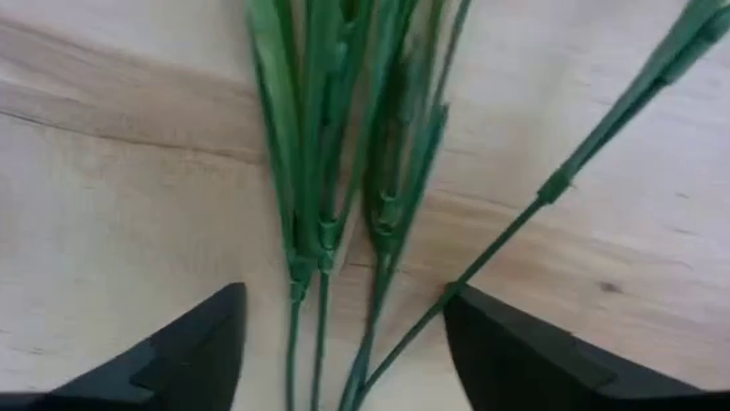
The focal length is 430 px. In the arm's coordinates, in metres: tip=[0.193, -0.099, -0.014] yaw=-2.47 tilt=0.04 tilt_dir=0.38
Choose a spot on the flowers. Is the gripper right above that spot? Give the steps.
Flowers: at (331, 197)
Spot straight below the gripper: (355, 297)
Error right in the image ≈ -0.007 m
Error up in the image ≈ 0.027 m
Image right, in the arm's axes = (cos(yaw), sin(yaw)) = (cos(-2.47), sin(-2.47)) = (-0.783, -0.622)
Image up, in the arm's axes = (-sin(yaw), cos(yaw)) = (0.622, -0.783)
Move = error right · image right + error up · image up = -0.007 · (-0.783, -0.622) + 0.027 · (0.622, -0.783) = (0.022, -0.017) m
Goal = tip + move = (0.193, -0.099) + (0.022, -0.017) = (0.215, -0.116) m
Length of the move = √(0.022² + (-0.017)²) = 0.028 m
Lined up (within 0.02 m)? 0.028 ≥ 0.02, so no
